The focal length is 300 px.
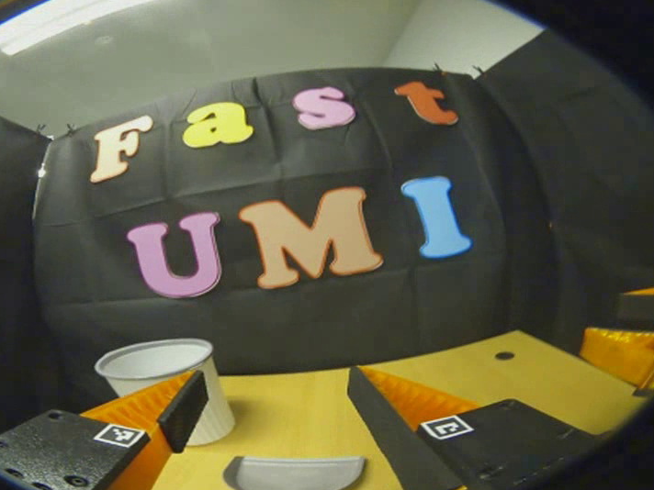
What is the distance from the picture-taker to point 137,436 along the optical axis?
5.4 centimetres

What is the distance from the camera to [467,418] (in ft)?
0.24

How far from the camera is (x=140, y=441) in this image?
0.05m

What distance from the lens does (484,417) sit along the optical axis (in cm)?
7.1

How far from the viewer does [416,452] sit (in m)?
0.06

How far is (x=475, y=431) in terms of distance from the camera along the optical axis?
0.06m

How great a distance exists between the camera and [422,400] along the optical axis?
0.10 m

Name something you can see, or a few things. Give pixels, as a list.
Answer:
- white ribbed garbage bin (168,369)
- grey dustpan (294,476)
- yellow desktop (309,411)
